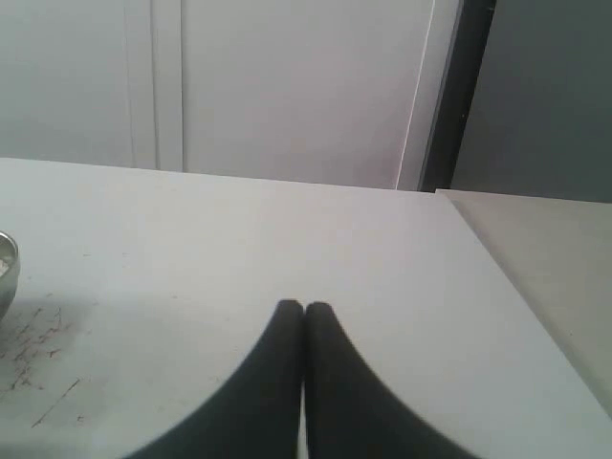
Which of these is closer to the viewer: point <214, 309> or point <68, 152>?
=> Point <214, 309>.
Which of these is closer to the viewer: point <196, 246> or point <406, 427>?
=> Point <406, 427>.
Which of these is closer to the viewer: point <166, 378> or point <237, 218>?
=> Point <166, 378>.
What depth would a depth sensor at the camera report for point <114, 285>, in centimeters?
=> 44.7 cm.
